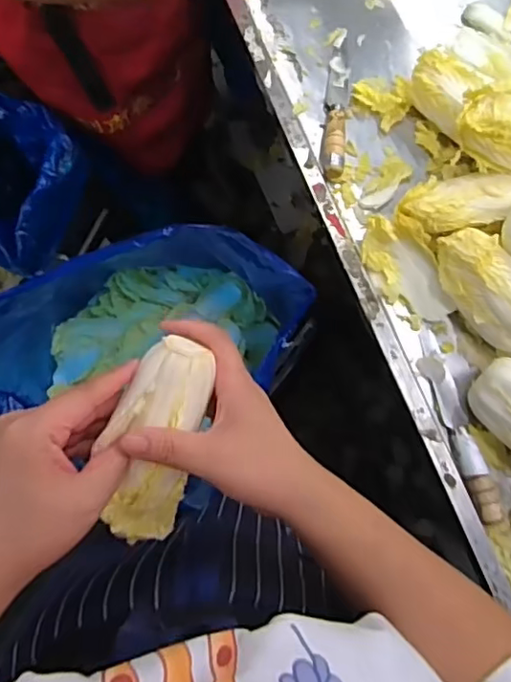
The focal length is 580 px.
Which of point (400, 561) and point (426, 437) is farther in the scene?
point (426, 437)

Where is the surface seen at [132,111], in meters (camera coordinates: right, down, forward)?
(-0.207, -0.390, 0.946)

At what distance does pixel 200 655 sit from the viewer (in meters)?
0.324

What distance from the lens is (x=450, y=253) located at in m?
0.612

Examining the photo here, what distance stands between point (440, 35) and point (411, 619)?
2.230 feet

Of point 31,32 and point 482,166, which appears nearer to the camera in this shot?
point 482,166

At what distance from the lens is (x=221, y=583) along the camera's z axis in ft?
1.363

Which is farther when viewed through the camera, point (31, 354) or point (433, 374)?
point (31, 354)

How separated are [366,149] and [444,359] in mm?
270

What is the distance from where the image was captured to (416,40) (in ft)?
2.356

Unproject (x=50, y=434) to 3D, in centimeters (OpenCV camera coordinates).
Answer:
(-11.4, 5.0, 33.8)

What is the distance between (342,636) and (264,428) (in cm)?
12.3

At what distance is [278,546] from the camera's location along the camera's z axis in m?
0.462

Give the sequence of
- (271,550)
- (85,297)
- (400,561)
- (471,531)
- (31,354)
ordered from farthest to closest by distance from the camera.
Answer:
(85,297), (31,354), (471,531), (271,550), (400,561)

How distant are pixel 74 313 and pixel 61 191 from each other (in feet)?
0.664

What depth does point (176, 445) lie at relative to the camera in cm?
36.7

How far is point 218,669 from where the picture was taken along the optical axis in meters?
0.317

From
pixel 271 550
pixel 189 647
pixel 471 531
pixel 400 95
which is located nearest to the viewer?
pixel 189 647

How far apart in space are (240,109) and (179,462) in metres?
1.002

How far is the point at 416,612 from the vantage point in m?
0.371

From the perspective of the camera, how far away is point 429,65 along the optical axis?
0.654m

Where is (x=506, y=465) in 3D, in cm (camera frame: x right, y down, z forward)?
(26.6, 12.8, 62.9)

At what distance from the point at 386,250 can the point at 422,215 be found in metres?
0.060
